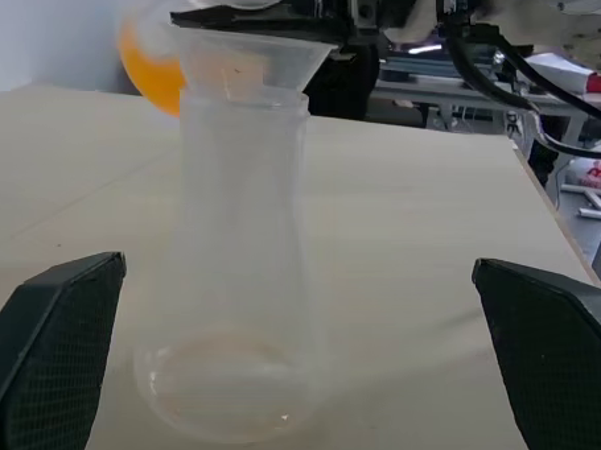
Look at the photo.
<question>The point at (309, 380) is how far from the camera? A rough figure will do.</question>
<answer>Roughly 23 cm.</answer>
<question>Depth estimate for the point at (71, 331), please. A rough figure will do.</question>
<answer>Roughly 7 cm.</answer>
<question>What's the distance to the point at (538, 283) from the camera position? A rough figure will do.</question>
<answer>Roughly 8 cm.</answer>
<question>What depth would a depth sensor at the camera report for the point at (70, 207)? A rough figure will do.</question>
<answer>Roughly 40 cm.</answer>
